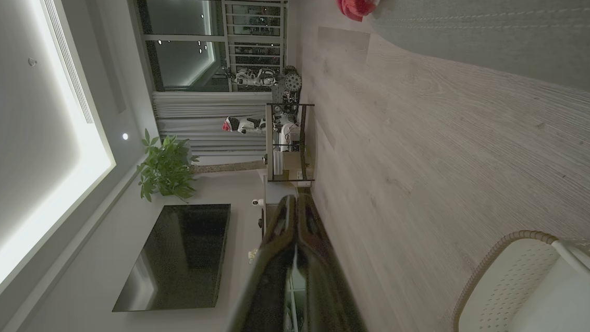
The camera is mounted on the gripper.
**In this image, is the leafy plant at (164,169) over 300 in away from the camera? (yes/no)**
no

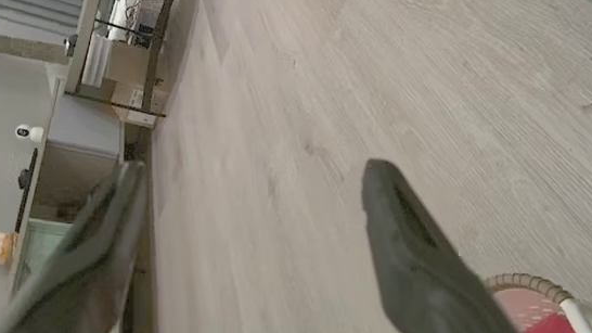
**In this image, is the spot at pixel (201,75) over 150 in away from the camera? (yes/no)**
no

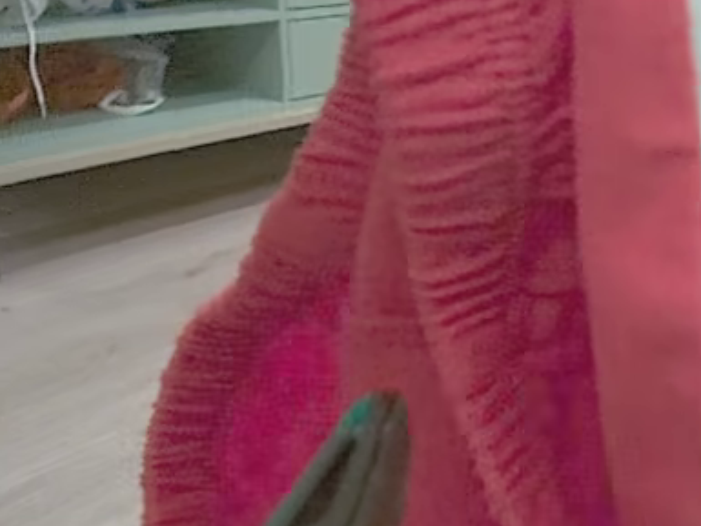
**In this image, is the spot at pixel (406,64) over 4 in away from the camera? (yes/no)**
yes

